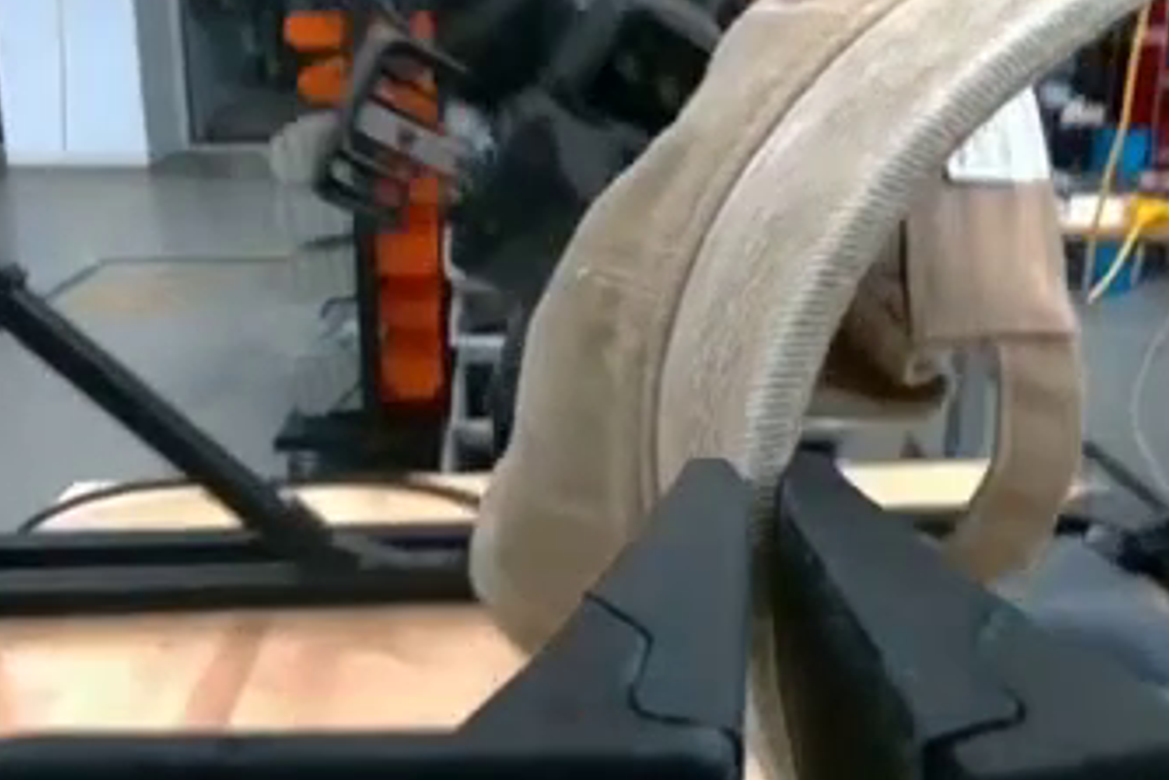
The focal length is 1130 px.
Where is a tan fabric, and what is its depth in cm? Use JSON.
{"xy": [747, 281], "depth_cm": 11.5}
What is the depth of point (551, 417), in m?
0.145
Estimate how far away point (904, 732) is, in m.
0.063
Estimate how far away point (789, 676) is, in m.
0.091
